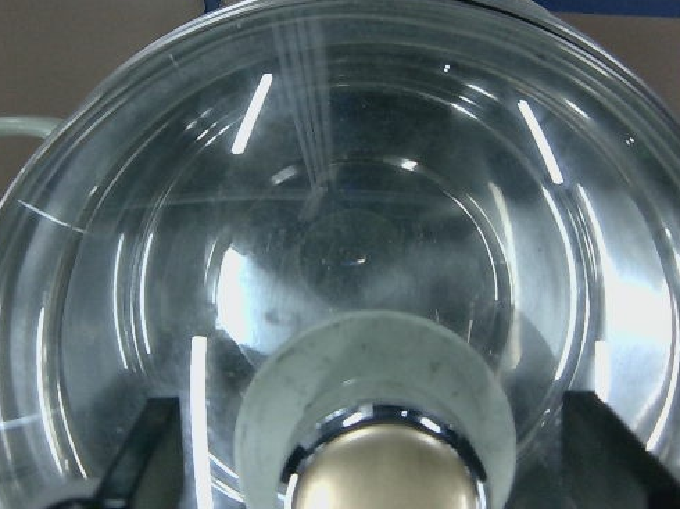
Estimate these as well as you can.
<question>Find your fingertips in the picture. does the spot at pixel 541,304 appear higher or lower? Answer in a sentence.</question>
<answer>The spot at pixel 541,304 is higher in the picture.</answer>
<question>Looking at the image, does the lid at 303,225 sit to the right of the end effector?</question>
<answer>No</answer>
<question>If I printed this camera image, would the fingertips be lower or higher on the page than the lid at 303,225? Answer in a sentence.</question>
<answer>In the camera image, the fingertips appear lower than the lid at 303,225.</answer>
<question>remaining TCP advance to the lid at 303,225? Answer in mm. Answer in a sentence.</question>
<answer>Only counting the approach direction, the lid at 303,225 is forward of the fingertip plane by 132 mm.</answer>
